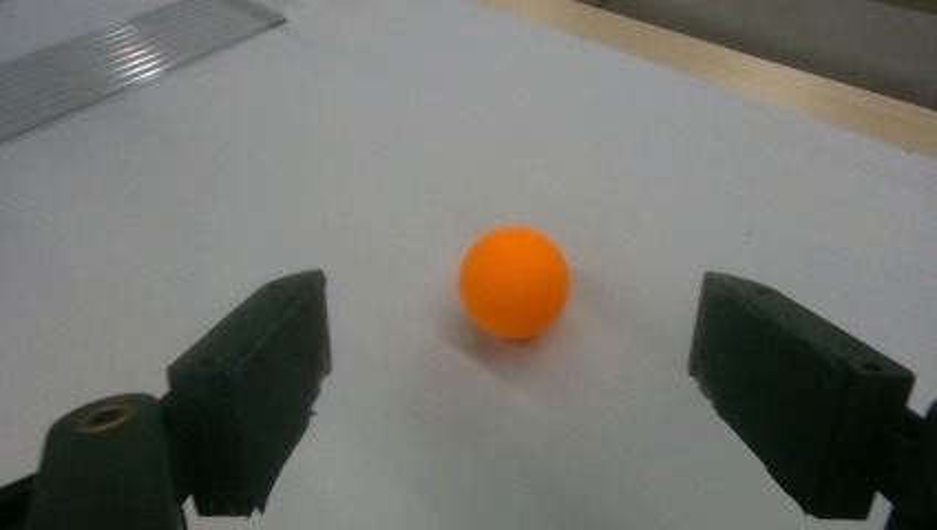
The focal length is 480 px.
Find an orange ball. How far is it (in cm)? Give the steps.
Position in the image: (516, 281)
Opposite edges: (514, 228), (514, 341)
Span in the image = 341 - 228 = 113 px
True span ≈ 4.0 cm
Distance from the camera = focal length × true span / span in the image = 480 × 4.0 / 113 = 17.0 cm
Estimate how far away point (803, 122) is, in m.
0.275
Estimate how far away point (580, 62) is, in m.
0.319
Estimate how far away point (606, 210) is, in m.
0.231
